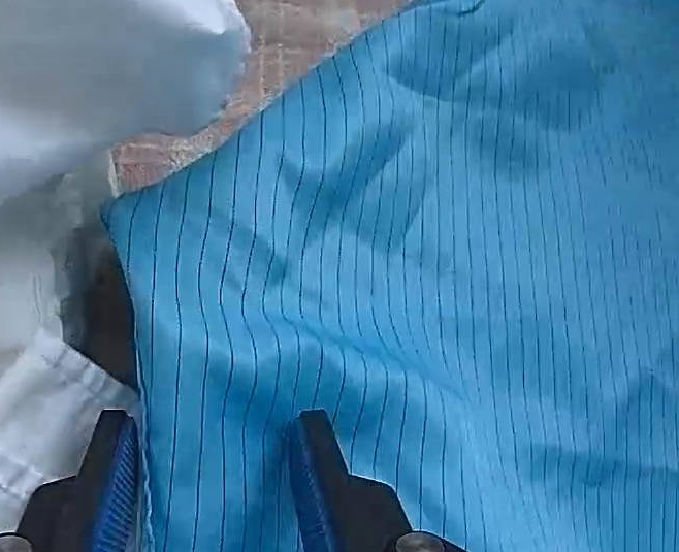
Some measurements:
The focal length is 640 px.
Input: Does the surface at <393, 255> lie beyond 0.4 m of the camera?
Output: Nope.
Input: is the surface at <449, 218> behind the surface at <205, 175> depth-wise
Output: Yep.
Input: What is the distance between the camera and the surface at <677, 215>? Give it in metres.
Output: I'd say 0.183 m.
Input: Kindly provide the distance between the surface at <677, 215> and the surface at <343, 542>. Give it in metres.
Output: It's about 0.156 m.
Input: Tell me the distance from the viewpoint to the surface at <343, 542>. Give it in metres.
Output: It's about 0.086 m away.
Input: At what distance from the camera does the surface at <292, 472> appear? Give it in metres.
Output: Roughly 0.116 m.
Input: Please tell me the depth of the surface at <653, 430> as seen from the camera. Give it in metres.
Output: I'd say 0.153 m.
